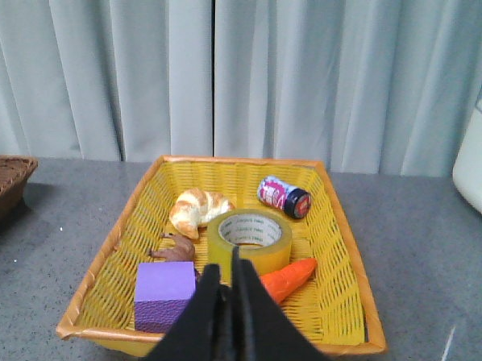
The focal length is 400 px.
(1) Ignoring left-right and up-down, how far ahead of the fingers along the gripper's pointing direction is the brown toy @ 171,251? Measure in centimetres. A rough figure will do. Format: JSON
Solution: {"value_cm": 34}
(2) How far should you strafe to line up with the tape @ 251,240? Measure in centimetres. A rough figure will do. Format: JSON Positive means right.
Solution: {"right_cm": 4}
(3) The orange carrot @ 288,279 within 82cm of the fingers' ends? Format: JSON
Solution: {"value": true}
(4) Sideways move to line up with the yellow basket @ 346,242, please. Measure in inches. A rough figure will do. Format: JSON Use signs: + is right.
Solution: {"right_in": 6}
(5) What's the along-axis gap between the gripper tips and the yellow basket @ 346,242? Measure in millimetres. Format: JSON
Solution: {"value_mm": 323}
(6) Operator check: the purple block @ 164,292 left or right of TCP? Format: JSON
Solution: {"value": "left"}
